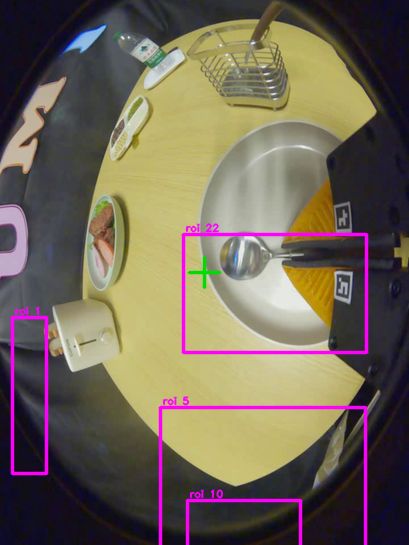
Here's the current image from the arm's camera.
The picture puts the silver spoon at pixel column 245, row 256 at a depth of 174 mm.
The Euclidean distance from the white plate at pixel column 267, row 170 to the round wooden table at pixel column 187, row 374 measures 304 mm.
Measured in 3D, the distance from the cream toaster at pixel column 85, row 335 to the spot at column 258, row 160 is 443 mm.
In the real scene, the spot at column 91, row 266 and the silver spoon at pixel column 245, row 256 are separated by 433 mm, point to point.
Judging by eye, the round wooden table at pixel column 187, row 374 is 262 mm from the camera.
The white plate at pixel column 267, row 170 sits 160 mm from the camera.
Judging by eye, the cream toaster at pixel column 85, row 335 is 288 mm from the camera.
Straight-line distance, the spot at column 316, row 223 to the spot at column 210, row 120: 230 mm.
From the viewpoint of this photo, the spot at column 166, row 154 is 251 mm away.
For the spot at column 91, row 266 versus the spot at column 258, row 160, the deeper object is the spot at column 91, row 266.
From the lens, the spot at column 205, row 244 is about 191 mm away.
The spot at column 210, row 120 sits 201 mm from the camera.
